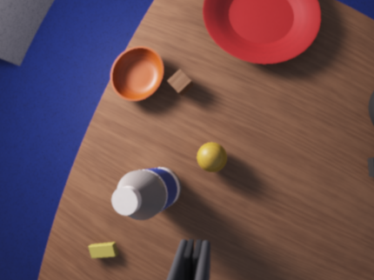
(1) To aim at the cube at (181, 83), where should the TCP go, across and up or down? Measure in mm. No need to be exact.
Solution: left by 54 millimetres and up by 103 millimetres
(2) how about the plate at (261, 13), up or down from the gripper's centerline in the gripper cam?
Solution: up
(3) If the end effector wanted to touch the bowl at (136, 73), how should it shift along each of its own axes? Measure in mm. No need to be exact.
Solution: left by 132 millimetres, up by 125 millimetres and forward by 349 millimetres
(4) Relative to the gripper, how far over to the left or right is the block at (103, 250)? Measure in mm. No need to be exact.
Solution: left by 189 millimetres
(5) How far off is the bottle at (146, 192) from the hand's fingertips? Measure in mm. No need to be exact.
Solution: around 219 millimetres
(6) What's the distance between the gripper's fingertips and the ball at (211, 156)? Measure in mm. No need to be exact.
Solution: around 284 millimetres
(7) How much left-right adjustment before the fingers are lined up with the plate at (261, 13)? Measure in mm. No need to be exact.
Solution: right by 69 millimetres
